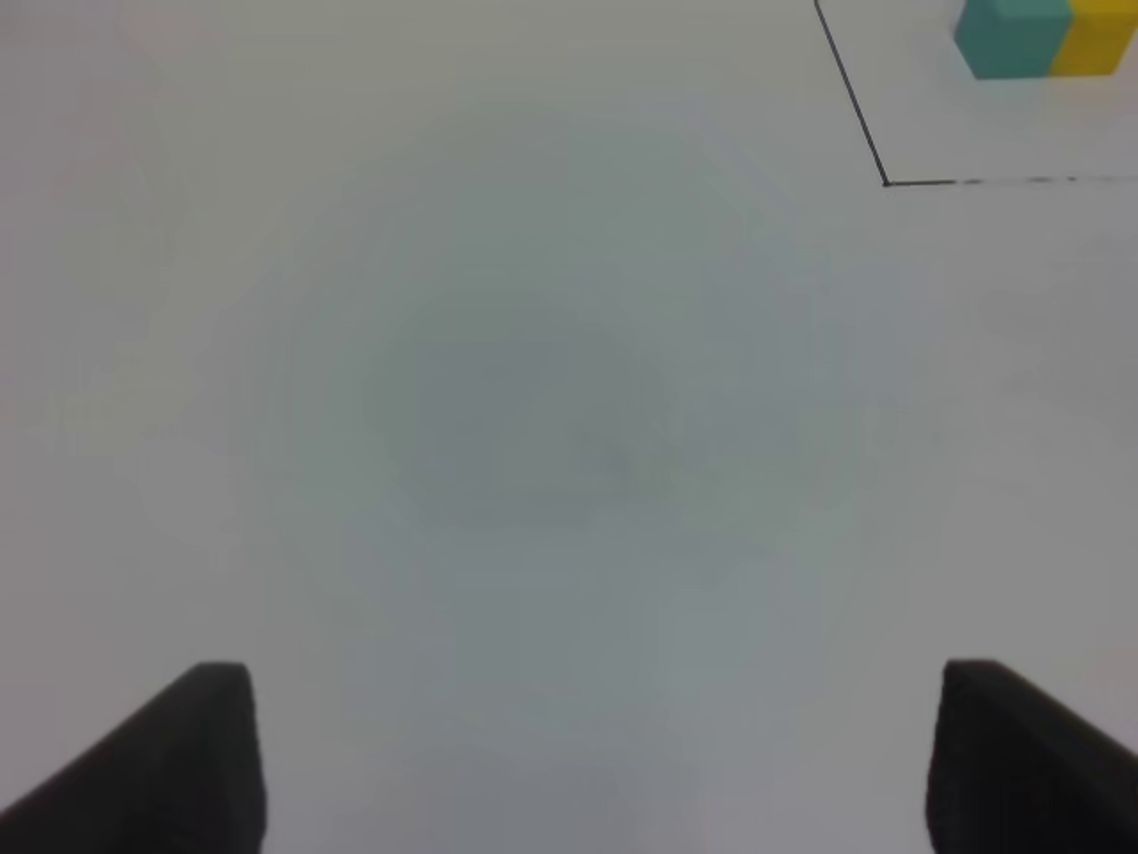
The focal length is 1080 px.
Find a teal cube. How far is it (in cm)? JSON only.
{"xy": [1009, 40], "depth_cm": 56.4}
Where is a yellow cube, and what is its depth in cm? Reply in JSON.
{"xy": [1085, 61], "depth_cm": 57.6}
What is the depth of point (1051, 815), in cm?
9.7
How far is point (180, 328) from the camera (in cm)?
45.5
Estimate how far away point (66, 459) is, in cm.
41.3
